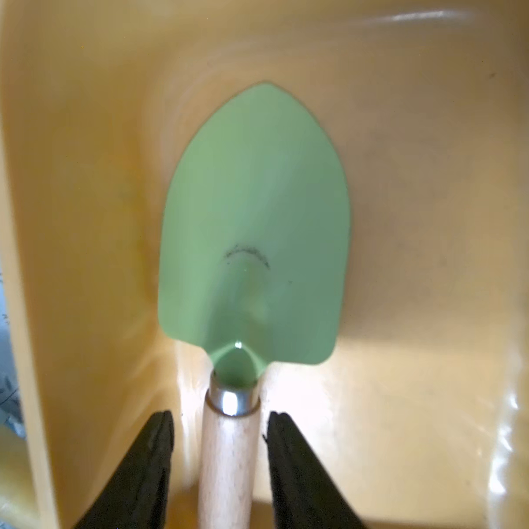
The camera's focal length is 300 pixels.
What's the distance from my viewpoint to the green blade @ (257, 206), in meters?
0.107 m

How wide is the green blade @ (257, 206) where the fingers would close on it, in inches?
2.7 in

